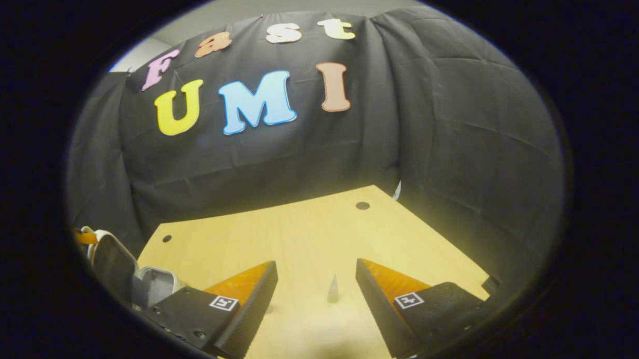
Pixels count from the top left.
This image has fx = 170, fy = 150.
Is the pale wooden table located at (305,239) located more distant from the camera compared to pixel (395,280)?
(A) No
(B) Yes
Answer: B
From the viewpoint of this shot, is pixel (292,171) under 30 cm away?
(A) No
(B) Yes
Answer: A
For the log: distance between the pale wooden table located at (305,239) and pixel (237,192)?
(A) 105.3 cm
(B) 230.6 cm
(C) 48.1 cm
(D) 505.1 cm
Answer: C
